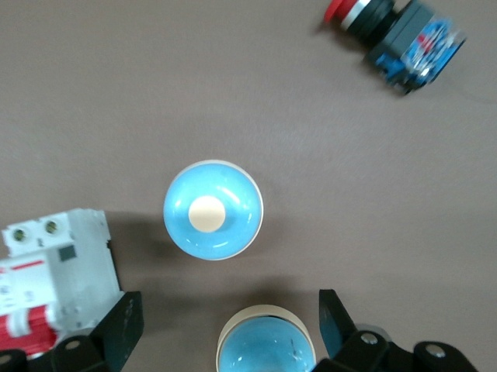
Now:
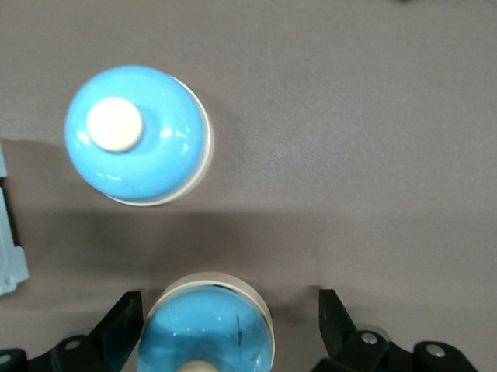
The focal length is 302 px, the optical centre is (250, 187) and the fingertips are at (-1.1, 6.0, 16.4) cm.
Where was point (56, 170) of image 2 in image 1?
[146, 233]
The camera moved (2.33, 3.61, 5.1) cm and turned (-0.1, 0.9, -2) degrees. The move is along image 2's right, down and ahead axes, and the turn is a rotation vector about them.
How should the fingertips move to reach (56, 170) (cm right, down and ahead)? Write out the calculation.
Match in image 1: (146, 233)
Lens distortion: small
Corrected for the turn = (146, 233) rotated by (0.1, -0.9, 2) degrees = (139, 229)
Parallax in x = 139 − 56 = 83 px
Pixels from centre = 139 − 250 = -111 px
Depth = (focal length × move right − pixels from centre × move ahead) / parallax = (302 × 2.33 − (-111) × 5.1) / 83 = (703.66 − (-566.1)) / 83 = 1269.76 / 83 = 15.3 cm
Right of the camera ≈ -10.0 cm
Down from the camera ≈ -0.8 cm
From the fingertips = (right, down, depth) − fingertips = (-10.0, -0.8, 15.3) − (-1.1, 6.0, 16.4) = (-8.9, -6.8, -1.1) cm
Would closing now pinch that exact spot? no
